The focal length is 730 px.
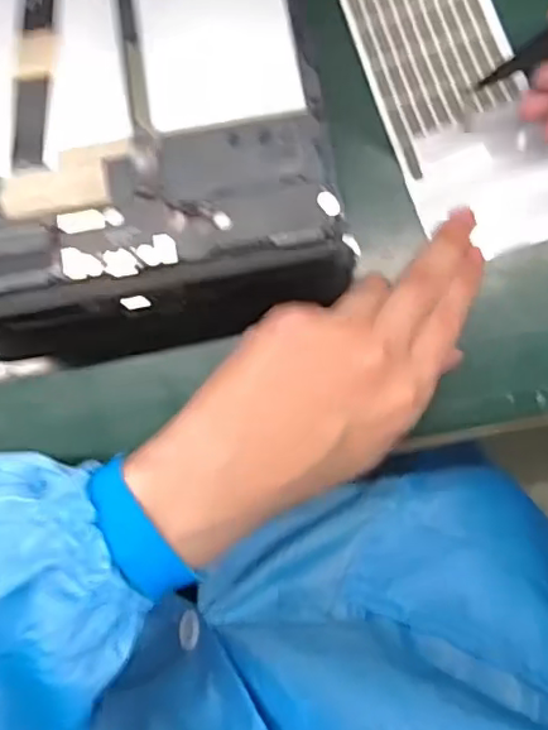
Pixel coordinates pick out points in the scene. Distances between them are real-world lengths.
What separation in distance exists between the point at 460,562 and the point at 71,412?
10.30 inches

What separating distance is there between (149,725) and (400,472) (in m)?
0.202

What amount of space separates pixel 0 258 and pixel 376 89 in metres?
0.192

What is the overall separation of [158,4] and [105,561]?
0.199 m

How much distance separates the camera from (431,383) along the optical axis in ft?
0.965

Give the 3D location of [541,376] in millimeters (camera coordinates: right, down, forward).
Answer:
(121, 5, 327)

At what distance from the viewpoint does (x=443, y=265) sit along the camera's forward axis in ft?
1.004

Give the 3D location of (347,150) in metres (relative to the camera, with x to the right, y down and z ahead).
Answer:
(0.036, -0.103, 0.340)

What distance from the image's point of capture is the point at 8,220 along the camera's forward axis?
0.247 metres

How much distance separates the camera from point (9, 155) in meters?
0.249

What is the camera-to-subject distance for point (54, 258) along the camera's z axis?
0.245 metres

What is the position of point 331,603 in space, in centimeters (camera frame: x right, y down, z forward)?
(3.5, 13.7, 45.3)

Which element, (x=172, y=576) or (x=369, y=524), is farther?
(x=369, y=524)

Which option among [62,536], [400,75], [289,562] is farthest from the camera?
[289,562]

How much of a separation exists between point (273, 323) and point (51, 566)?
0.116 metres

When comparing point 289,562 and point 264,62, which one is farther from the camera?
point 289,562

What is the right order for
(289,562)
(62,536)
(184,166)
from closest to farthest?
(184,166)
(62,536)
(289,562)

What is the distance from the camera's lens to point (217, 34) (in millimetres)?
243

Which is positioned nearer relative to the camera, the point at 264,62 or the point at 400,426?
the point at 264,62

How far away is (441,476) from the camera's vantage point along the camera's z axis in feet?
1.601

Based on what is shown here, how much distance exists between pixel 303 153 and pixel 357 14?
0.144m

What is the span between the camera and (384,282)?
12.16 inches

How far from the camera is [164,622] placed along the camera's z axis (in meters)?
0.452
